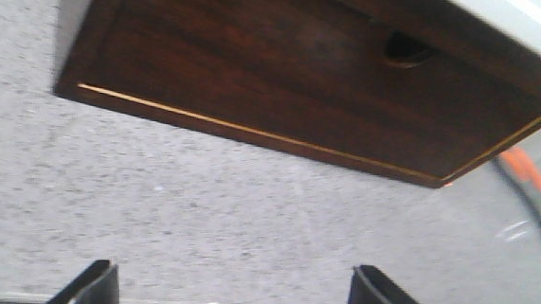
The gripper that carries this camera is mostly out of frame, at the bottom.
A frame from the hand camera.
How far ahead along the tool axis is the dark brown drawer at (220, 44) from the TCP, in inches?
6.0

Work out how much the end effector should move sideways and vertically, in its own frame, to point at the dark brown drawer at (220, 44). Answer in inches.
0.3 left; 1.7 up

